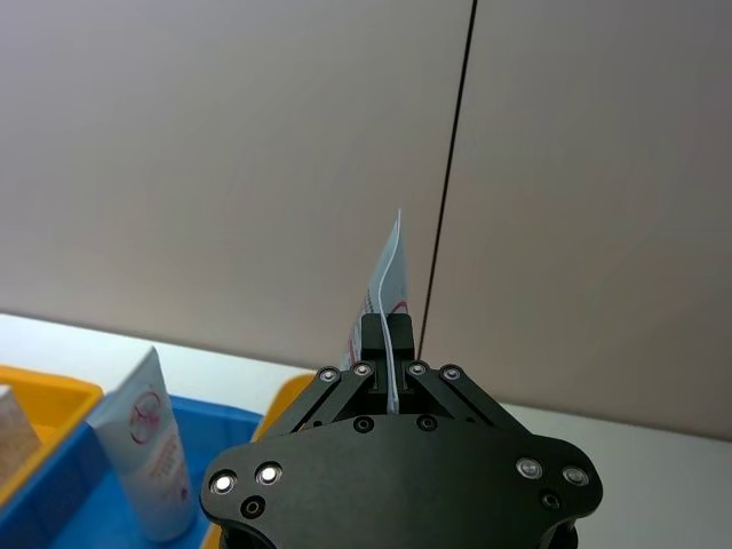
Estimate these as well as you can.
What's the depth of the spot at [300, 134] in this frame?
(A) 445 mm
(B) 750 mm
(C) 157 mm
(D) 264 mm
(A) 445 mm
Tell which is farther away: the spot at [17, 424] or the spot at [659, 310].
(A) the spot at [17, 424]
(B) the spot at [659, 310]
(B) the spot at [659, 310]
What depth would a depth sensor at the camera report for the spot at [196, 357]?
(A) 597 mm
(B) 387 mm
(C) 921 mm
(A) 597 mm
What's the depth of the spot at [89, 479] in this frame?
(A) 223 mm
(B) 413 mm
(B) 413 mm
What's the camera depth reading for the spot at [180, 214]?
(A) 2292 mm
(B) 243 mm
(C) 1085 mm
(D) 514 mm
(D) 514 mm
Work out how far the spot at [534, 531] is from the spot at [180, 214].
(A) 904 mm
(B) 281 mm
(C) 504 mm
(D) 157 mm
(C) 504 mm
What distance is the spot at [534, 531] from the camera at?
(A) 94 mm
(B) 154 mm
(A) 94 mm
Work out how far the spot at [196, 357] is from the spot at [659, 310].
(A) 867 mm
(B) 563 mm
(B) 563 mm
